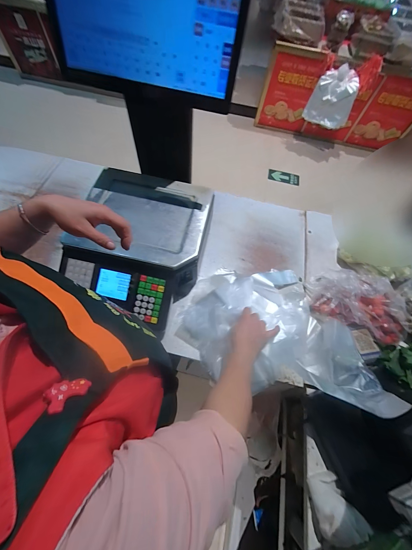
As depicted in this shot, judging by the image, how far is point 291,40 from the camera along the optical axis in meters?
1.516

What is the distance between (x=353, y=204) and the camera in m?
1.738

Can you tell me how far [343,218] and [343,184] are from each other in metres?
0.258

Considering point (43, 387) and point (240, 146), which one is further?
point (240, 146)

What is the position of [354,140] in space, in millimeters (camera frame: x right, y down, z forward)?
(1349, -1227, 2067)

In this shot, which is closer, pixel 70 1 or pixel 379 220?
pixel 70 1

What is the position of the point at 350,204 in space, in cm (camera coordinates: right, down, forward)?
(109.5, -54.3, 174.8)

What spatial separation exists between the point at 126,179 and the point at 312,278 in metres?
0.656

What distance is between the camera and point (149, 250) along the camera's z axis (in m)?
0.586

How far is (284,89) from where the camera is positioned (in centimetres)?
185.3

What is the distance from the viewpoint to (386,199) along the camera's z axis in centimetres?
157.3

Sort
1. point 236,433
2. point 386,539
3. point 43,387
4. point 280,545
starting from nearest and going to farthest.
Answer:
point 43,387 → point 236,433 → point 386,539 → point 280,545

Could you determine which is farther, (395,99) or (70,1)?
(395,99)

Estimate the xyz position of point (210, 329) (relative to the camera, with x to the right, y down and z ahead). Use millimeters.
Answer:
(10, 141, 616)

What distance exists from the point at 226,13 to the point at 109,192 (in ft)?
1.533

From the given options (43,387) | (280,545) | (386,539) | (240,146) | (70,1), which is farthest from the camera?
(240,146)

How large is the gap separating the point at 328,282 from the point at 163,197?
1.845 feet

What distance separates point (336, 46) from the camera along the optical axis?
151.4 cm

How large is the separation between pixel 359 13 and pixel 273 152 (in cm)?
93.3

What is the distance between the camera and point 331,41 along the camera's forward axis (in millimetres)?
1498

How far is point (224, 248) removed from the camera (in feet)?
2.590

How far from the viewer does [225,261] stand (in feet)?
2.535

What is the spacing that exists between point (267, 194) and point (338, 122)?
2.544 feet
